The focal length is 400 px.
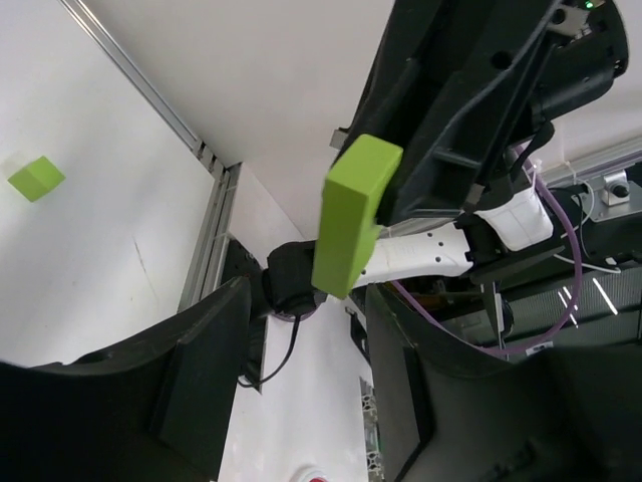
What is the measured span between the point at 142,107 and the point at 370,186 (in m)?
0.52

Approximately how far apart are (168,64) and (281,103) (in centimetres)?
18.0

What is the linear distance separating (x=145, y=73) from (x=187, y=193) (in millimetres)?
213

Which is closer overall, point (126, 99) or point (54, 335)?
point (54, 335)

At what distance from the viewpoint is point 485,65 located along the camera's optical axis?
0.14 m

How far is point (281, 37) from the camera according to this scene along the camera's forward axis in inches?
22.42

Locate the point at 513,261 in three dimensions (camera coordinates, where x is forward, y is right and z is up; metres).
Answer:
(0.490, 0.240, -0.021)

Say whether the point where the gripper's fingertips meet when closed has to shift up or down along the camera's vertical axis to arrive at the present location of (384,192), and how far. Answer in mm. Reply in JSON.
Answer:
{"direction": "up", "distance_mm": 32}

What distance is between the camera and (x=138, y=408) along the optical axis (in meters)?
0.06

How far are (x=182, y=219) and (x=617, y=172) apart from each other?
758mm

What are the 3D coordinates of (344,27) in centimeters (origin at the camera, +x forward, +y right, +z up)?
(56.0, 3.4, 31.0)

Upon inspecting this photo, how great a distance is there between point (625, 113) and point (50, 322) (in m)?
0.87

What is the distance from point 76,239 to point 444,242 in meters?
0.42

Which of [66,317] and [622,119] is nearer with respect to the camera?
[66,317]

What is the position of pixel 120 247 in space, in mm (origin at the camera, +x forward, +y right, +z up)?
(414, -212, -3)

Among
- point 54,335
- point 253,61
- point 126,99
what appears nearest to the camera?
point 54,335

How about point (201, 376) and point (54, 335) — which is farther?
point (54, 335)

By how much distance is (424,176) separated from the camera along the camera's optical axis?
13.7 centimetres

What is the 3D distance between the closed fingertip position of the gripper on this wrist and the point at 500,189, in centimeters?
21.7

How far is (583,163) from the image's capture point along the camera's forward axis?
0.72 m

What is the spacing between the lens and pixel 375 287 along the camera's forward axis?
135 mm

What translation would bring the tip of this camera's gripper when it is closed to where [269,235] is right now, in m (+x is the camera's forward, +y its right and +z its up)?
(0.574, -0.089, 0.033)

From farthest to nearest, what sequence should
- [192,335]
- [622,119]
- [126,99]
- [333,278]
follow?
[622,119]
[126,99]
[333,278]
[192,335]

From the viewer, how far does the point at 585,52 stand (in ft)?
0.73

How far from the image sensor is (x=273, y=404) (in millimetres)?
555

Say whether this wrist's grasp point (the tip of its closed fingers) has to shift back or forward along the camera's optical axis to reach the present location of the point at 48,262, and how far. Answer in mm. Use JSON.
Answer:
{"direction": "forward", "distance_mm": 187}

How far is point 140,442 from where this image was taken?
0.211ft
